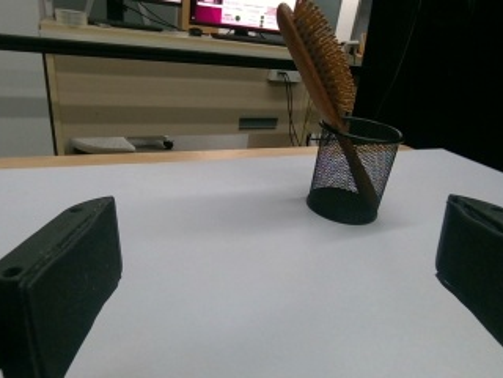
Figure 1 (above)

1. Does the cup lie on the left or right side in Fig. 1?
right
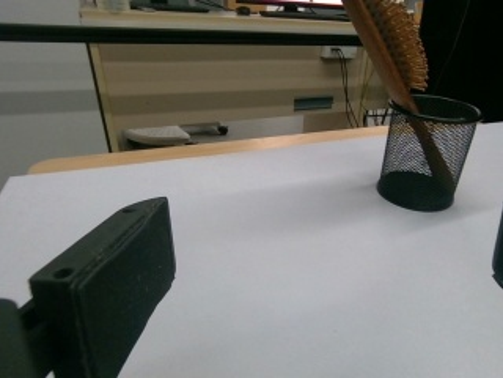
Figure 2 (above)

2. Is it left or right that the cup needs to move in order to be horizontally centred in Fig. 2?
left
